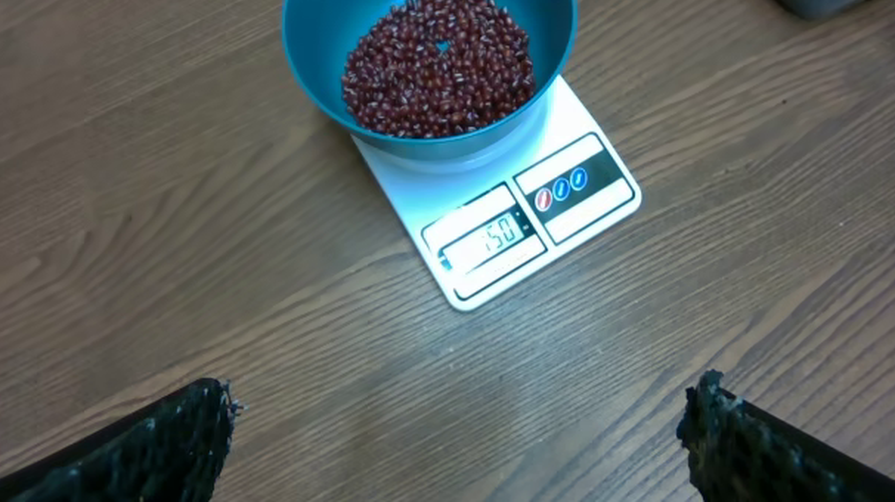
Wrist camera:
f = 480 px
the blue bowl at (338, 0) ahead of fingertips along the gripper's axis - 27.8 cm.
Wrist camera up/down from the gripper's centerline toward the blue bowl - Up.
the white scale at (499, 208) fingertip range - 23.7 cm.
the blue bowl lateral offset relative to the gripper - 8.2 cm to the left.
